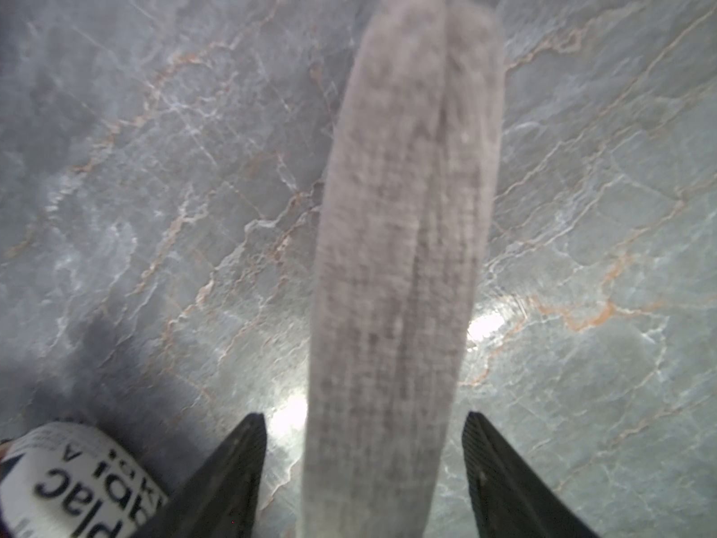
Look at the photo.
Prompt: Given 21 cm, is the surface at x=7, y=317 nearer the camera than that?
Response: yes

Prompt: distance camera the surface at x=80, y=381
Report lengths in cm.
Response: about 14.3 cm

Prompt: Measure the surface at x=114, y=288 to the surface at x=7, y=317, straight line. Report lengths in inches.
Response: about 2.3 in

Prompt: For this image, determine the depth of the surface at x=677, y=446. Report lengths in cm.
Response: about 12.2 cm

